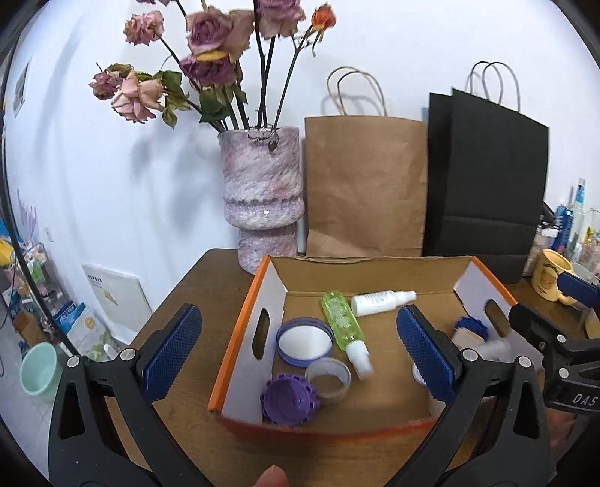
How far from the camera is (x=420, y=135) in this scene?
0.301 meters

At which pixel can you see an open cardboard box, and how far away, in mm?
(246,330), 196 mm

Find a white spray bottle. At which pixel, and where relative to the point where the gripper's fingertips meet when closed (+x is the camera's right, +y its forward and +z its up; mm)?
(379, 302), offset (104, 148, -49)

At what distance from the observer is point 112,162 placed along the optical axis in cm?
44.2

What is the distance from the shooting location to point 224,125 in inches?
11.42

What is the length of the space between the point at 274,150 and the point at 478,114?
0.309 m

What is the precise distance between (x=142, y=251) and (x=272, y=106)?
51.4 centimetres

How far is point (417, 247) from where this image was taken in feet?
1.156

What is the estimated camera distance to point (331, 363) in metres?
0.202

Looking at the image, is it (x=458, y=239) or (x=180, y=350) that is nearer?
(x=180, y=350)

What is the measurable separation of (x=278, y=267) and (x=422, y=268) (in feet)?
0.683

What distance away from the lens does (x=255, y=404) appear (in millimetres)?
160

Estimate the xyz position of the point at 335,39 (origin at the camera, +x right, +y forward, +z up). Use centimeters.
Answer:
(6.3, 28.8, 34.3)

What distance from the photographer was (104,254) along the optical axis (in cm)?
59.2

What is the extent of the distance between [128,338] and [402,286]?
1.159m

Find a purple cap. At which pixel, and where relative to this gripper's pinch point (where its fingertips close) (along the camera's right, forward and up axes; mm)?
(289, 403), offset (-8, 36, -112)

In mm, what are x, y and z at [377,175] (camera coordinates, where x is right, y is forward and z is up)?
(120, 330, 94)

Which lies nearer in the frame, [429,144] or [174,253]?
[429,144]

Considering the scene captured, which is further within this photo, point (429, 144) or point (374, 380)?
point (429, 144)

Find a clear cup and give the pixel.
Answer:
(329, 380)

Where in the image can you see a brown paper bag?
(366,187)

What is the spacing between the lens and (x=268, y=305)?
26.0 cm

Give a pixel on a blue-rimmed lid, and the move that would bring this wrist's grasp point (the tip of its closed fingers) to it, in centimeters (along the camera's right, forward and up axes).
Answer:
(306, 341), offset (0.8, 11.5, -8.4)
